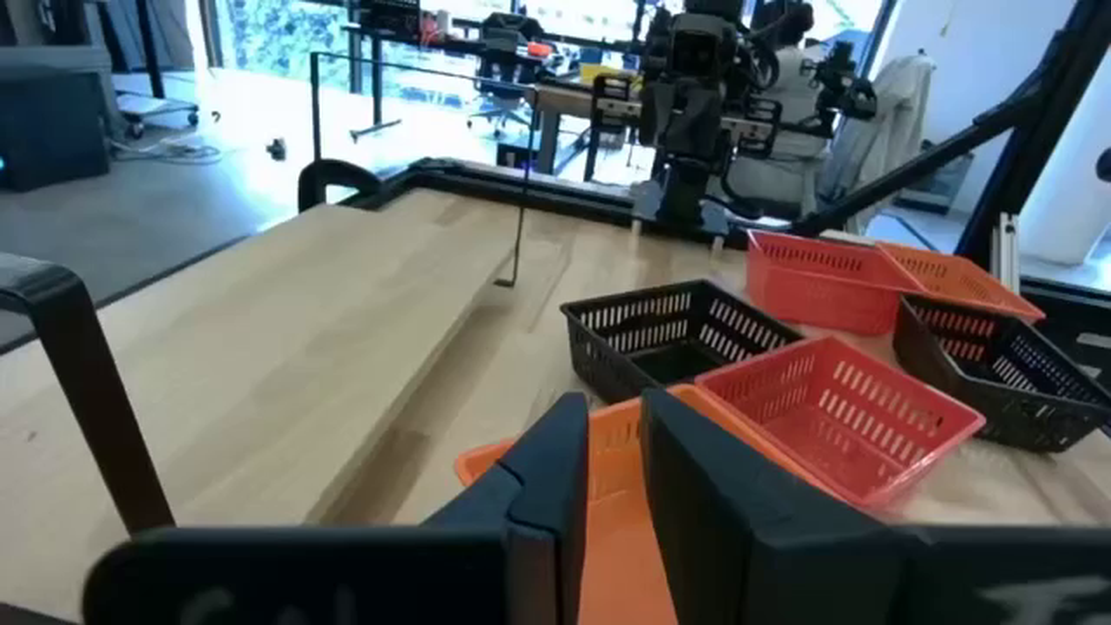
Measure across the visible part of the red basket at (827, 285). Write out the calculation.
Physical span: about 14.5 cm
Edges: (747, 271), (898, 296)
Apparent span = sqrt((898 - 747)^2 + (296 - 271)^2) = 153 px
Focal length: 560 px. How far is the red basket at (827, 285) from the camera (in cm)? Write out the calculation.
Distance = focal length * physical span / apparent span = 560 * 14.5 / 153 = 53.1 cm
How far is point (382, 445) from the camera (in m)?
0.32
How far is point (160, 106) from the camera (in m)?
3.33
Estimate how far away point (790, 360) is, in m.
0.40
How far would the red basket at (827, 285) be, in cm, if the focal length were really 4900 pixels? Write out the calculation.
Distance = focal length * physical span / apparent span = 4900 * 14.5 / 153 = 464.4 cm
